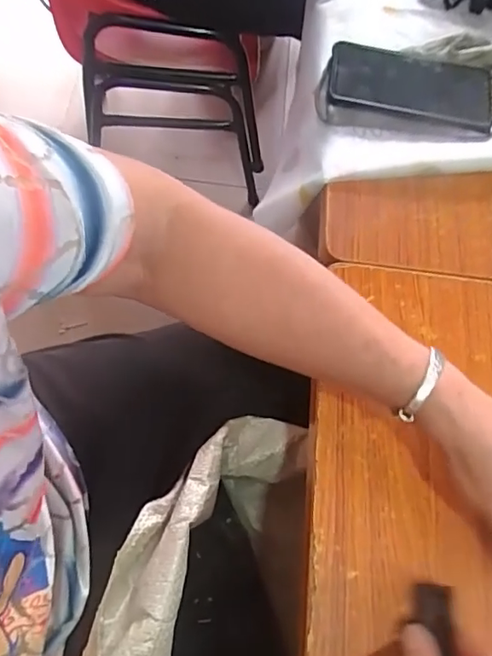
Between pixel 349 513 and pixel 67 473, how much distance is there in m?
0.237

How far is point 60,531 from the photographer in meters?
0.448

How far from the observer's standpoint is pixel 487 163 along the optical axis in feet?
1.641

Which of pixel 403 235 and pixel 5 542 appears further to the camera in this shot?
pixel 403 235

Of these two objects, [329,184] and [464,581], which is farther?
[329,184]

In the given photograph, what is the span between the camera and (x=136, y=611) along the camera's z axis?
0.418 m

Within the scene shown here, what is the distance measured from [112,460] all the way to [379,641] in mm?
271

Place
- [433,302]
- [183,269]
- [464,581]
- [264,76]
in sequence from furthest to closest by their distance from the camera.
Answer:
1. [264,76]
2. [433,302]
3. [464,581]
4. [183,269]

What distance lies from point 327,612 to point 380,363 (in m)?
0.173

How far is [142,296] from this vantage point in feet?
1.098

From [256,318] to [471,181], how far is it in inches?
11.63

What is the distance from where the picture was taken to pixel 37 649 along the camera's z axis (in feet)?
1.186

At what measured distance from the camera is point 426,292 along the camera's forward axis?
0.448 m

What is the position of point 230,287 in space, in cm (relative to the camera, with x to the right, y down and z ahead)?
(-0.9, -2.4, 32.0)

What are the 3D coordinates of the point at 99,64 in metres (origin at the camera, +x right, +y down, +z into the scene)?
(-0.235, -0.422, 0.868)

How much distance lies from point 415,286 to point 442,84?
219mm

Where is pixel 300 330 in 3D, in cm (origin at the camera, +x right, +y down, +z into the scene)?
(3.3, 0.2, 32.4)

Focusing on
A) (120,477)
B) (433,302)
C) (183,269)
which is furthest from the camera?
(120,477)

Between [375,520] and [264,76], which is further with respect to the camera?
[264,76]

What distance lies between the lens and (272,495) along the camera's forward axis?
25.60 inches

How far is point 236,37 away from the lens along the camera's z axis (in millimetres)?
811

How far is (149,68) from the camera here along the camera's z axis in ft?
2.888

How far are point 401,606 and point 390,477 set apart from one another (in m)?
0.085
